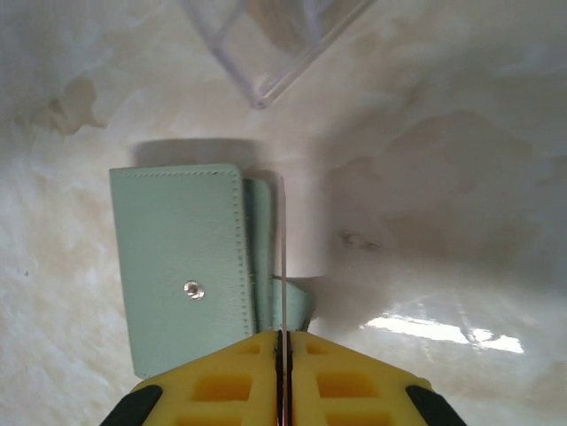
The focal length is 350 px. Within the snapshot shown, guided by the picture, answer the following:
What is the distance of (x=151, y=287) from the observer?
15.9 cm

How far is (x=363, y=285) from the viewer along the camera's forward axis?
0.132 meters

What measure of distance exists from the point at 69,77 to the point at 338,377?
19.6 cm

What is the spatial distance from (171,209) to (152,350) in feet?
0.242

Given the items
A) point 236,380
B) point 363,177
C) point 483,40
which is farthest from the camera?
point 363,177

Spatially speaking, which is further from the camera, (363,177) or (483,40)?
(363,177)

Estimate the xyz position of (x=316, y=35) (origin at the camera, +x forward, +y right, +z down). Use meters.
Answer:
(0.121, 0.012, -0.063)

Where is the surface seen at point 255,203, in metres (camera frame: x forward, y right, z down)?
(0.138, -0.011, -0.005)

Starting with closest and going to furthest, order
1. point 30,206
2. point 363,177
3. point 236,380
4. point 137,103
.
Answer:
point 236,380
point 363,177
point 137,103
point 30,206

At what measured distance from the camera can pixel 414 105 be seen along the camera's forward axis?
0.368 ft

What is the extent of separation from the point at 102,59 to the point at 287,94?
10.2 centimetres

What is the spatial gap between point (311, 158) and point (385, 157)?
27mm

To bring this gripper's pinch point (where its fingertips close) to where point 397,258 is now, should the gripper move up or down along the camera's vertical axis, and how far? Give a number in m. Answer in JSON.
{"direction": "up", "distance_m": 0.020}

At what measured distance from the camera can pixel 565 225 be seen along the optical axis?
10.1 centimetres

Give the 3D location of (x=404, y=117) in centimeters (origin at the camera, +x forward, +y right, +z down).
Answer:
(11.4, 4.0, -3.3)

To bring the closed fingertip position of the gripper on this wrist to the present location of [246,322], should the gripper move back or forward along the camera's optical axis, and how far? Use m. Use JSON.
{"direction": "forward", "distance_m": 0.049}

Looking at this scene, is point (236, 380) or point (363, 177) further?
point (363, 177)

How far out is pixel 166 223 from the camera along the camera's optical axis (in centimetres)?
14.8

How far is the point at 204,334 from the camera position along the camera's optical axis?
0.152 m

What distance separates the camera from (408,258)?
122 millimetres

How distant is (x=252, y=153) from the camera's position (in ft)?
0.465

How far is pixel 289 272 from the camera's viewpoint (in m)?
0.145

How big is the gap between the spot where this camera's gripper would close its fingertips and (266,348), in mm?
16

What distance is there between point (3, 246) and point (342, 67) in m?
0.262

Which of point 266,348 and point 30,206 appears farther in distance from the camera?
point 30,206

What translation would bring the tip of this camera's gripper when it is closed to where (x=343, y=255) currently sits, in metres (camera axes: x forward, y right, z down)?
(0.040, 0.022, -0.021)
